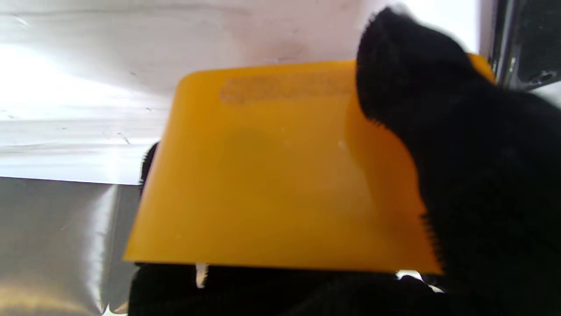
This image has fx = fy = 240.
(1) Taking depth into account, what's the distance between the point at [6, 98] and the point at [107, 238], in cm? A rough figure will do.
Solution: 26 centimetres
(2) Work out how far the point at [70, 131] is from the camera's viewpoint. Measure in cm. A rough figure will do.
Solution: 20 centimetres
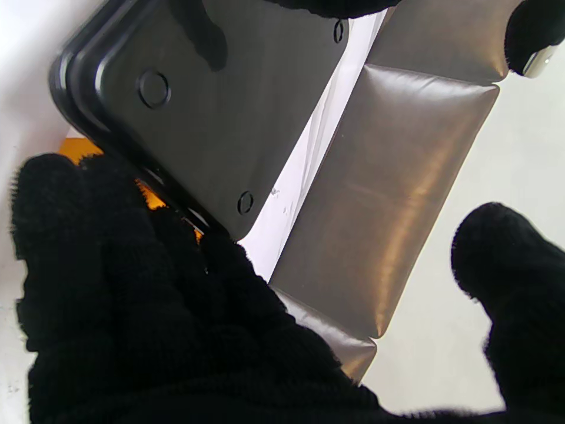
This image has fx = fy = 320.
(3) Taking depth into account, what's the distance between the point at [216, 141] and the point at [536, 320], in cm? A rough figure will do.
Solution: 12 centimetres
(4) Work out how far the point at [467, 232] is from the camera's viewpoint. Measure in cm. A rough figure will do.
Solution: 10 centimetres
